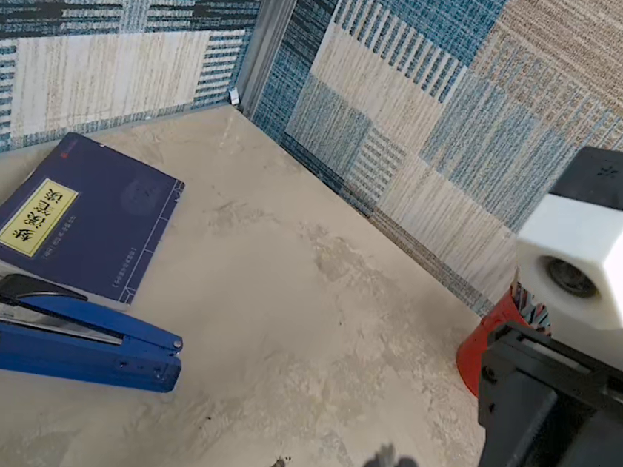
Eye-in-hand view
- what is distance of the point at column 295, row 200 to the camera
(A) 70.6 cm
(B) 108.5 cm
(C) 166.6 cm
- A
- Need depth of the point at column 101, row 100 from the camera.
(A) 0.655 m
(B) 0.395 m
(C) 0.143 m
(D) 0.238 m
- A
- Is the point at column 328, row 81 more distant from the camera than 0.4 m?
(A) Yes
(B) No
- A
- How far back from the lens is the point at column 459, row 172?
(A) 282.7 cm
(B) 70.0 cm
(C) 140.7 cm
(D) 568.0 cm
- B
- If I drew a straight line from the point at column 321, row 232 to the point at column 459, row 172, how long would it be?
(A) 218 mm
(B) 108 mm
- A
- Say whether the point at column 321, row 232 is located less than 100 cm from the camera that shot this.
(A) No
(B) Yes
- B
